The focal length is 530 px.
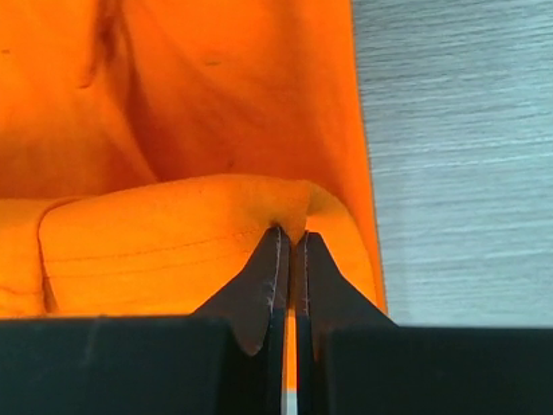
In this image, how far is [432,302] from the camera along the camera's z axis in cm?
24.8

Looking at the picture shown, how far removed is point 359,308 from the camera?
90 mm

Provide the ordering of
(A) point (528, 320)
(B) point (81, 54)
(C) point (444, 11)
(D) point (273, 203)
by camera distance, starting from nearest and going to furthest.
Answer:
1. (D) point (273, 203)
2. (C) point (444, 11)
3. (B) point (81, 54)
4. (A) point (528, 320)

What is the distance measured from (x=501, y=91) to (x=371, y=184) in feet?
0.210

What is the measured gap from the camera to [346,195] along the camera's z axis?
8.68 inches

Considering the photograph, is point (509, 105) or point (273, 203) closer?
point (273, 203)

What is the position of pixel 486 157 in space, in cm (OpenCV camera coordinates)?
(8.7, -2.1, 21.3)

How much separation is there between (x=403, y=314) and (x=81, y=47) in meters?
0.186

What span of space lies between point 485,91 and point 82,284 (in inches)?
6.43

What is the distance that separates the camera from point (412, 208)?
0.752ft

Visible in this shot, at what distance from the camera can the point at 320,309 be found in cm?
8.9

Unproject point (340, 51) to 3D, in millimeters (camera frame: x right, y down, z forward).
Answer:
(25, -60, 200)

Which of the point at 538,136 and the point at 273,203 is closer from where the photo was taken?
the point at 273,203

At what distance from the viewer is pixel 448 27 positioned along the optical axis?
0.639 ft

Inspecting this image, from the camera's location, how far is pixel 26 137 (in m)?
0.243

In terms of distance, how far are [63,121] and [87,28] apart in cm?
4.7

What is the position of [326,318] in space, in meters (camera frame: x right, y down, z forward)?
(0.008, 0.018, 0.084)

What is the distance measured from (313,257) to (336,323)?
3.7cm

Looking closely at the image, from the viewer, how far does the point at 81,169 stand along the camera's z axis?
0.792ft

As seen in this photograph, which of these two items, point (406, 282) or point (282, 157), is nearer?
point (282, 157)

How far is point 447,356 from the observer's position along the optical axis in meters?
0.034

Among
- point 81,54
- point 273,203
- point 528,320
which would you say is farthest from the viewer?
point 528,320
